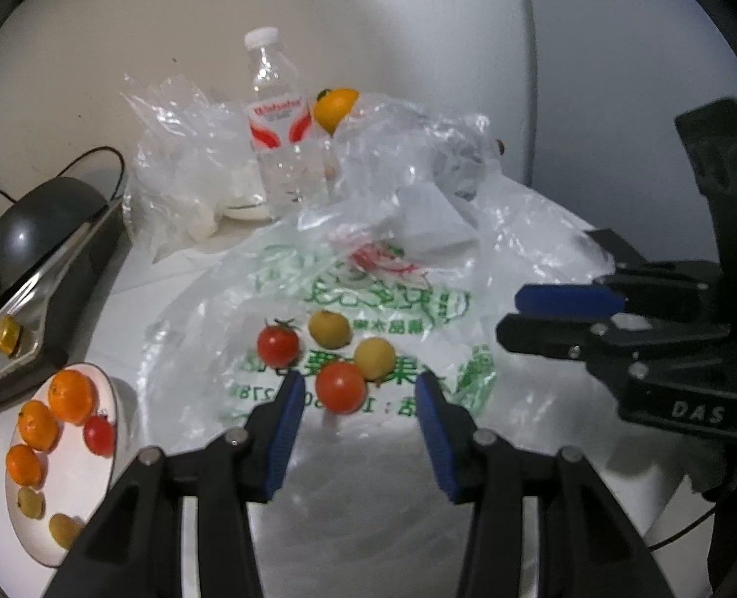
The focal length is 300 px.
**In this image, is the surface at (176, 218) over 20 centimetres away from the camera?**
Yes

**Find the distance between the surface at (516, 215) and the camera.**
About 21.5 centimetres

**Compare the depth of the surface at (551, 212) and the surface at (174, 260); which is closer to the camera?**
The surface at (551, 212)

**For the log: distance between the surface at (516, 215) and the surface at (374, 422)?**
About 18.6 centimetres

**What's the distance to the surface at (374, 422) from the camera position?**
About 15.7 centimetres

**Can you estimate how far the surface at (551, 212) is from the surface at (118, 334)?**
About 41.9 centimetres

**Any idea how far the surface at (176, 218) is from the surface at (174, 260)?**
About 5.3 centimetres

